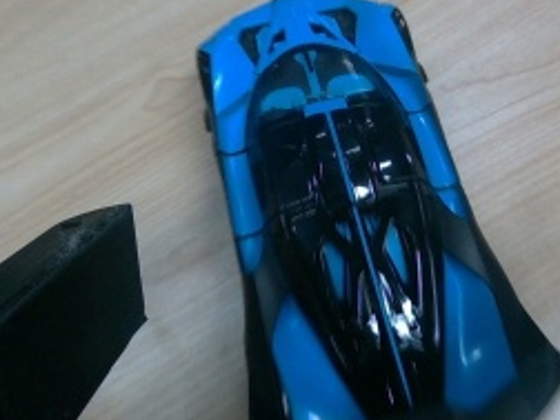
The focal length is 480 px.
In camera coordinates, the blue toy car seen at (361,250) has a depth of 11.1 cm.
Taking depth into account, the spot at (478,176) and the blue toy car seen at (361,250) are 6.2 cm apart.
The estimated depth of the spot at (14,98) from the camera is 18.6 cm.
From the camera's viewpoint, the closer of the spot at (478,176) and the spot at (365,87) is the spot at (365,87).
